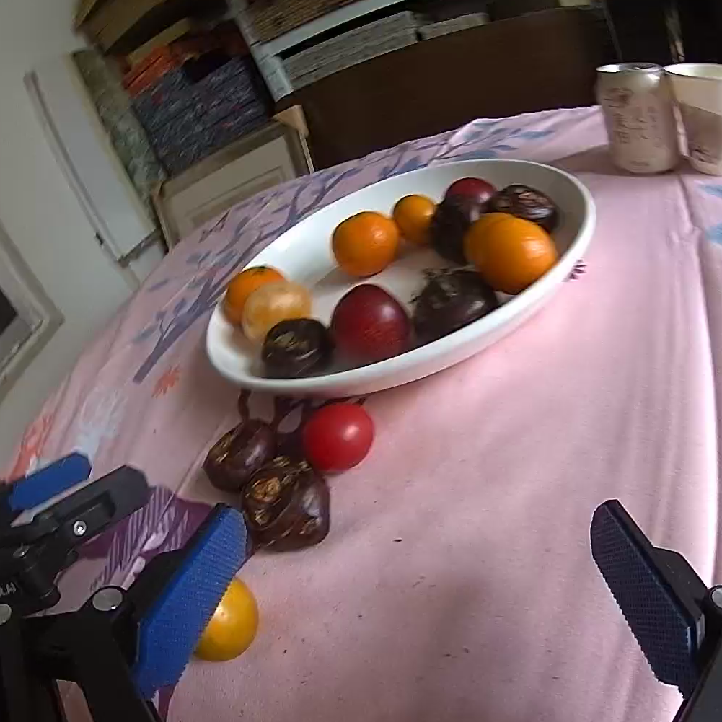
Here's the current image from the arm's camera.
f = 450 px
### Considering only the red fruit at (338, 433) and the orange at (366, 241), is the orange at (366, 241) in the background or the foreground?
the background

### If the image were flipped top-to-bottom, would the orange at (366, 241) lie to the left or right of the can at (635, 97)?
left

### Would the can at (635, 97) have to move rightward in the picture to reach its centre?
no

